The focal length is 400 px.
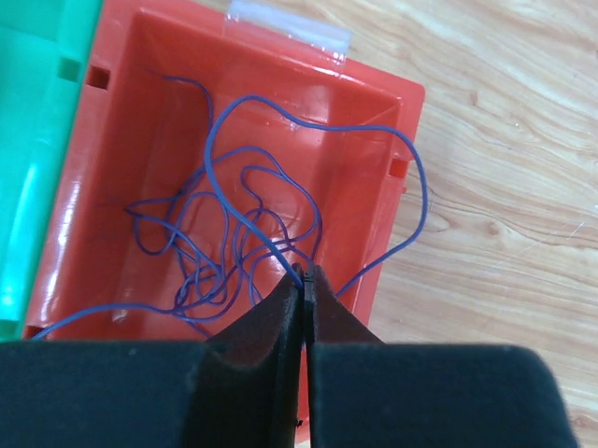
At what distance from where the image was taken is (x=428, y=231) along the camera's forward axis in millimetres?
245

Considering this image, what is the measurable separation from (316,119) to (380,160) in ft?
0.211

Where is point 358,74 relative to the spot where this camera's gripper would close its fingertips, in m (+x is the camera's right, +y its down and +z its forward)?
(0.019, -0.076, 0.002)

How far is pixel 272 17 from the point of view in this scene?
0.481 feet

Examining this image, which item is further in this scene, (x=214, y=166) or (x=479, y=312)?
(x=479, y=312)

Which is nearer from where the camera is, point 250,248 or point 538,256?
point 250,248

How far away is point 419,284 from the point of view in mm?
247

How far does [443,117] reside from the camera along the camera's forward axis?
24.0cm

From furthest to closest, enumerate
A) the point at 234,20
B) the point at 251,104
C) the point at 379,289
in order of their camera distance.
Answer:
1. the point at 379,289
2. the point at 251,104
3. the point at 234,20

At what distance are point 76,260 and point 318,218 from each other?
0.402ft

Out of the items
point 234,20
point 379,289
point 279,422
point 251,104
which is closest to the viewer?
point 279,422

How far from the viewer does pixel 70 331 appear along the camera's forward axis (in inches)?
6.22

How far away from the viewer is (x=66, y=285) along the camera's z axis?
141 mm

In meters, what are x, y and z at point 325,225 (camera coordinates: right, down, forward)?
(0.015, 0.001, 0.218)

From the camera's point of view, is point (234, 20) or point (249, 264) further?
point (249, 264)

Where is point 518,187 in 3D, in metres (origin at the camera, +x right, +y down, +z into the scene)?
(0.143, -0.024, 0.252)

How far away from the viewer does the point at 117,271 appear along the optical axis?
206 millimetres

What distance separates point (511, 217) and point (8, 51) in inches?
11.57

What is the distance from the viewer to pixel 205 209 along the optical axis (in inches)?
8.66

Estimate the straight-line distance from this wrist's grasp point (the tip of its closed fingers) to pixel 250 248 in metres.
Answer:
0.082

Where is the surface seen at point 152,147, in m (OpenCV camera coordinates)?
(-0.075, -0.039, 0.212)

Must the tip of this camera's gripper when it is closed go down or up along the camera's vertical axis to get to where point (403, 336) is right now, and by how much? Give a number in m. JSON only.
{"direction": "down", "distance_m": 0.052}

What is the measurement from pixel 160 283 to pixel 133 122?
90 mm

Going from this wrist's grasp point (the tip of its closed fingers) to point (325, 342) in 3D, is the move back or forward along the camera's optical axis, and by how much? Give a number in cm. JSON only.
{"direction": "back", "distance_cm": 7.1}

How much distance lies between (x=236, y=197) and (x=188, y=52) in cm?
8.1

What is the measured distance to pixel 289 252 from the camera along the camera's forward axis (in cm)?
22.8

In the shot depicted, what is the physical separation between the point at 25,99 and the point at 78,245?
10.9 centimetres
